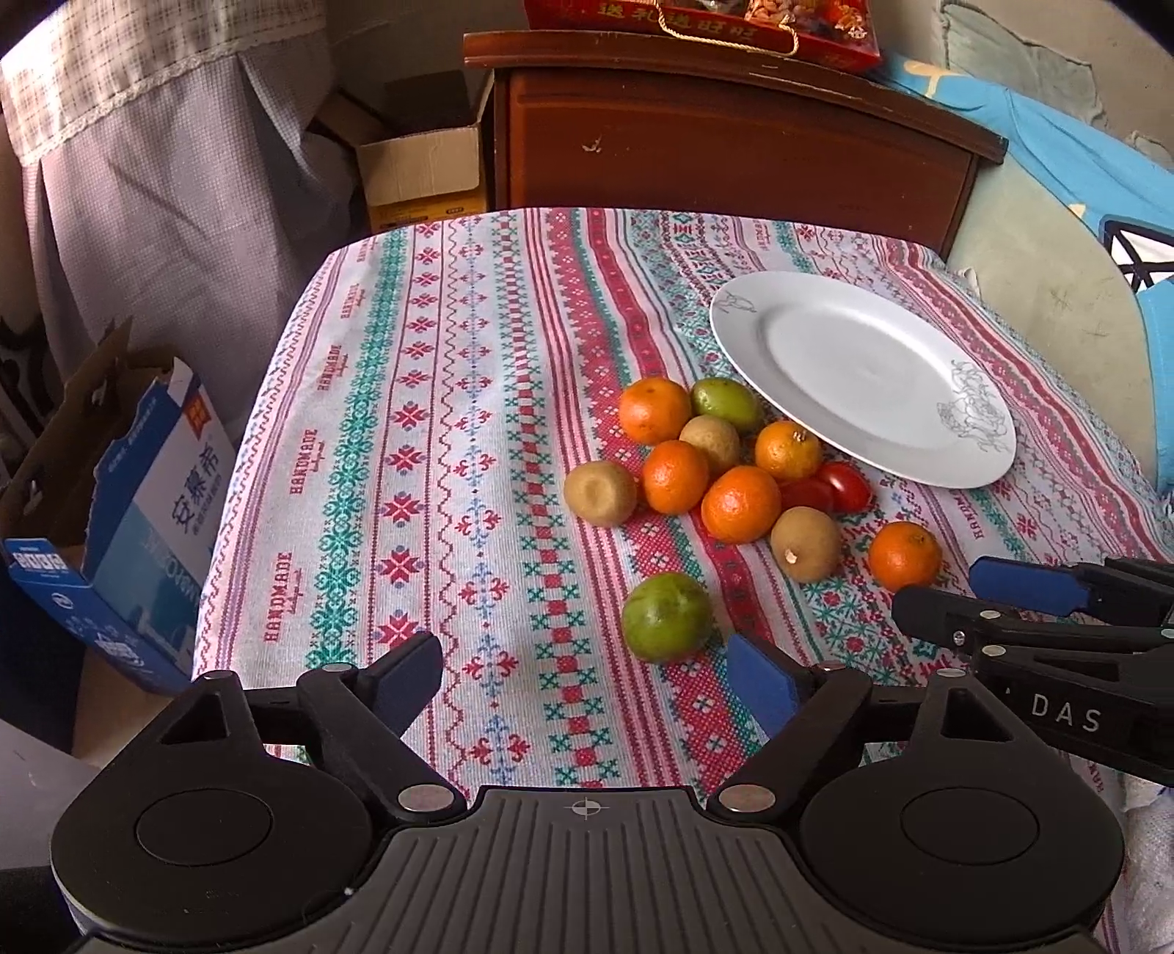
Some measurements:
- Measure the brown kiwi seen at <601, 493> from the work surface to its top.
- It's 2.1 cm tall.
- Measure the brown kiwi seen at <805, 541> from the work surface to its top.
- Its top is 2.3 cm up.
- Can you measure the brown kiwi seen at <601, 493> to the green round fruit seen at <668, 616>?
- 6.0 cm or so.
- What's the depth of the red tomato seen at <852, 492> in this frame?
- Maybe 22.2 cm.
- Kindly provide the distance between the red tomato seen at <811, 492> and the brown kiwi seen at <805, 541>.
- They're about 3.4 cm apart.
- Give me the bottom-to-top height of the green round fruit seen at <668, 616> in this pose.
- Its top is 2.8 cm up.
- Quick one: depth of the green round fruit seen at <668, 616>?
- I'd say 16.3 cm.
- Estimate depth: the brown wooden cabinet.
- The brown wooden cabinet sits about 33.8 cm away.
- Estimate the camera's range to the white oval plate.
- The camera is 28.6 cm from the white oval plate.
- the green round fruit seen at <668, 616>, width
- 2.9 cm or so.
